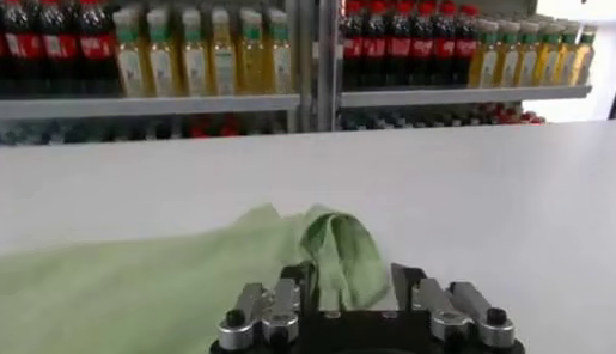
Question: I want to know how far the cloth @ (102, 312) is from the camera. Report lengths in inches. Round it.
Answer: 9in

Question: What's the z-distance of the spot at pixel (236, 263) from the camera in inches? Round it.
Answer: 11in

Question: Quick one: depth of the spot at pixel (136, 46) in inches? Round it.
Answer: 37in

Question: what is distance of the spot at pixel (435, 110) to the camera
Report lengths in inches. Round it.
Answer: 56in

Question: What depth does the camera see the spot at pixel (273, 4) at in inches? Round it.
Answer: 50in

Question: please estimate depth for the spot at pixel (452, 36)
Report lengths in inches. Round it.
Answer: 43in

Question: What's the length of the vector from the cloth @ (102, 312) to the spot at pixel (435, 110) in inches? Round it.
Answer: 54in

